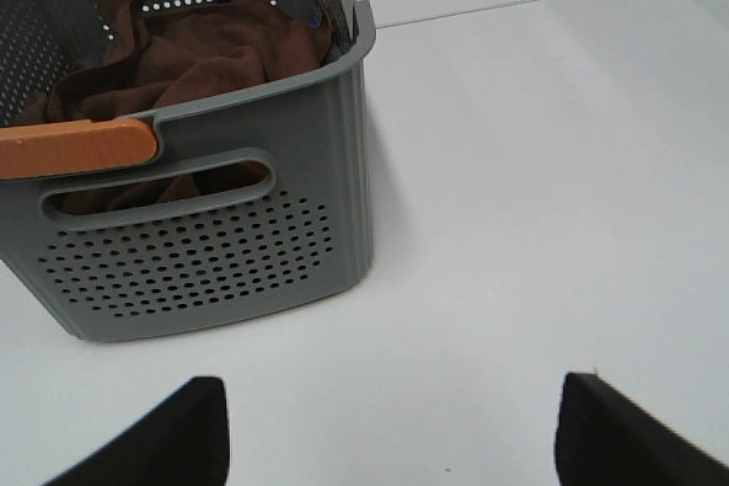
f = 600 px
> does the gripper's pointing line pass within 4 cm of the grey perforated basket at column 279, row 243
No
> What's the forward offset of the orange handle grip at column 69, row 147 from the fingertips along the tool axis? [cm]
Roughly 18.3 cm.
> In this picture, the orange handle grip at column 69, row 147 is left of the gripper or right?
Pretty sure it's left.
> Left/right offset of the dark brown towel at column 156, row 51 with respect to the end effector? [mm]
Close to 174 mm to the left.
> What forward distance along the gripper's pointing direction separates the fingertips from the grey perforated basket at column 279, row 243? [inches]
The grey perforated basket at column 279, row 243 is 10.4 in ahead.
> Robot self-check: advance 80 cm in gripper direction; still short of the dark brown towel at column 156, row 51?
No
